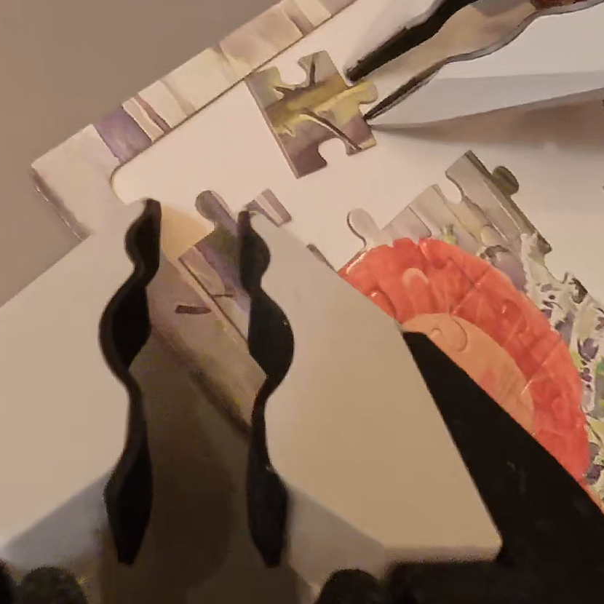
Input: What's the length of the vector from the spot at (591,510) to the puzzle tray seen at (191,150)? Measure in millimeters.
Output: It comes to 123 millimeters.
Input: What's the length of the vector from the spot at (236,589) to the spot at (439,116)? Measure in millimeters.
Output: It comes to 137 millimeters.
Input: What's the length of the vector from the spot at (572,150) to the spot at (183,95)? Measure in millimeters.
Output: It comes to 140 millimeters.
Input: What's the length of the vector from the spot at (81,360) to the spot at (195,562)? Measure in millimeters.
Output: It comes to 75 millimeters.
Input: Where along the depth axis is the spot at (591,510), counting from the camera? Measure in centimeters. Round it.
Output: Roughly 8 centimeters.
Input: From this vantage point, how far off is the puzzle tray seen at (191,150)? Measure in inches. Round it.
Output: It's 6 inches away.
